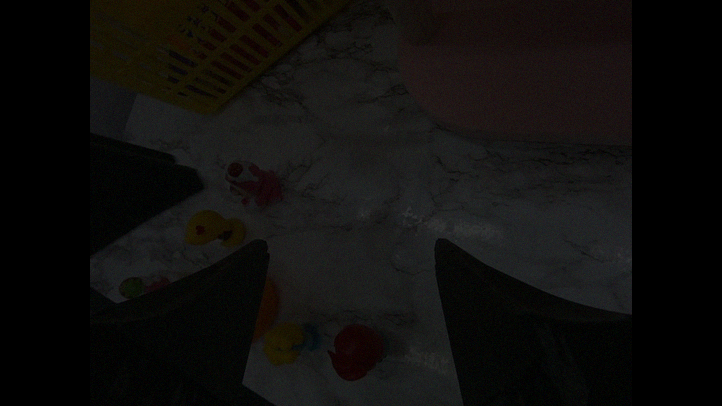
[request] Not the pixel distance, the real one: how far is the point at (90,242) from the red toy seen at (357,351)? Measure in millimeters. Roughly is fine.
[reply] roughly 163 millimeters
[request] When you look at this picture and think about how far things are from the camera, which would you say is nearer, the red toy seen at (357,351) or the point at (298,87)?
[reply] the red toy seen at (357,351)
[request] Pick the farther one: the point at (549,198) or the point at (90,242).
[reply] the point at (549,198)
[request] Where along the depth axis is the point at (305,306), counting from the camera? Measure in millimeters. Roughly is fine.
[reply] roughly 305 millimeters
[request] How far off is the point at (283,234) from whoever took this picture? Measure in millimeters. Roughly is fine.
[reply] roughly 334 millimeters
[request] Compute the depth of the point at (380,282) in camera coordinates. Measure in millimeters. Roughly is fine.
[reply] roughly 277 millimeters
